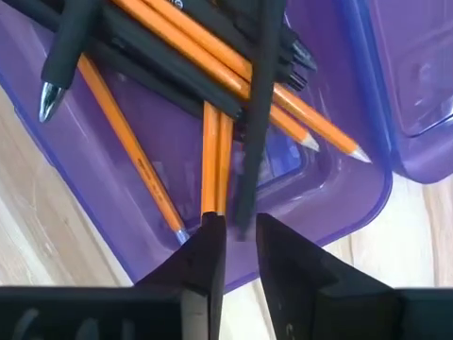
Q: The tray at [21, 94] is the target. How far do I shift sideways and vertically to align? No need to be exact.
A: 4 in to the left and 2 in up
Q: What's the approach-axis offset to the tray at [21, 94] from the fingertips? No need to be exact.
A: approximately 2 in
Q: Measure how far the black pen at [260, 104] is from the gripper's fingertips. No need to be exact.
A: approximately 2 in
